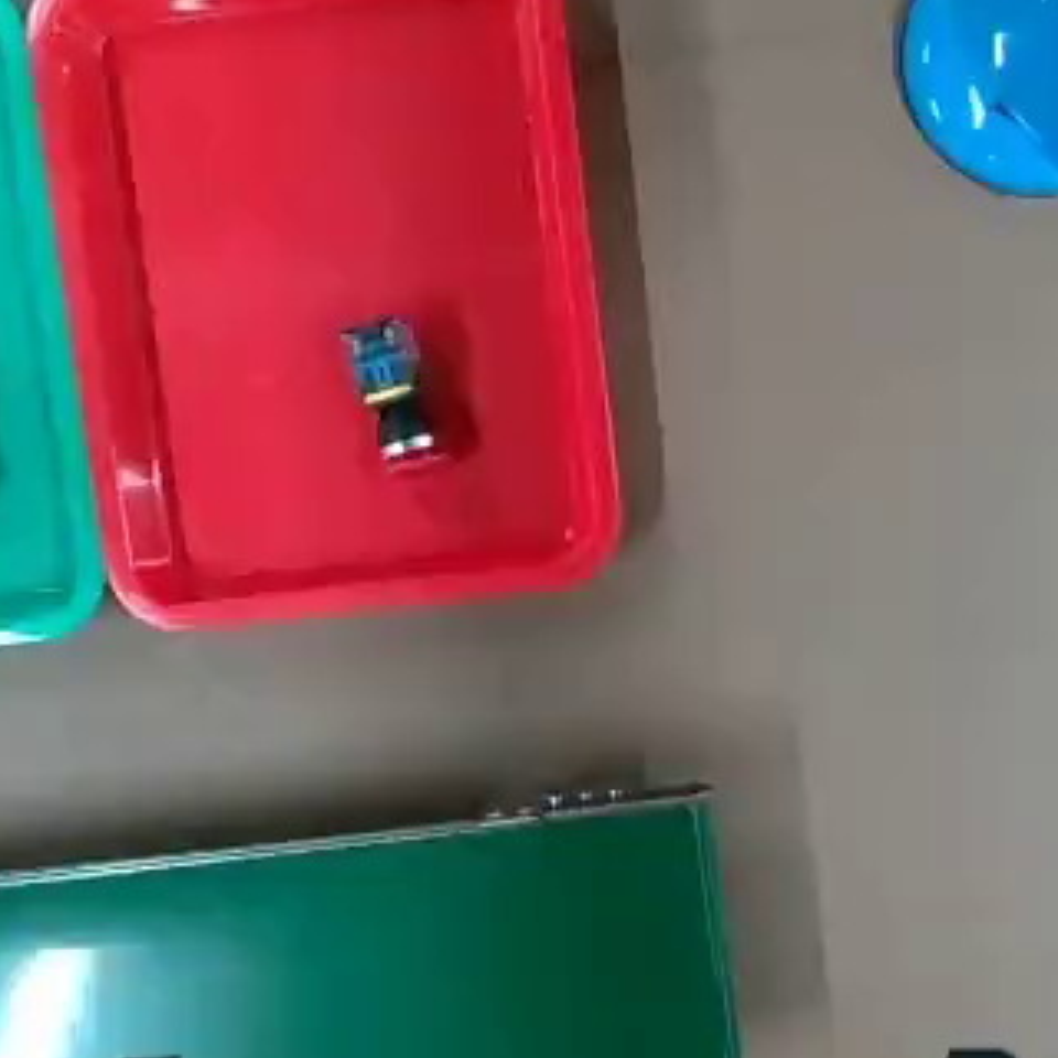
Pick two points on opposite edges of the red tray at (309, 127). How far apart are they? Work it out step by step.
Physical size ≈ 26.0 cm
Opposite edges: (72, 304), (587, 238)
Size in the image = √((587 − 72)² + (304 − 238)²) = 519 px
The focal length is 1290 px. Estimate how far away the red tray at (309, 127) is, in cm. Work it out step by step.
Depth = focal length × physical size ÷ size in the image = 1290 × 26.0 ÷ 519 = 64.6 cm
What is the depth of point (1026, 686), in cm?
66.8
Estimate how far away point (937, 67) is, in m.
0.629
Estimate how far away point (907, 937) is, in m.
0.682
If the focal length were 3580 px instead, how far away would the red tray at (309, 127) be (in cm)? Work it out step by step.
Depth = focal length × physical size ÷ size in the image = 3580 × 26.0 ÷ 519 = 179.3 cm
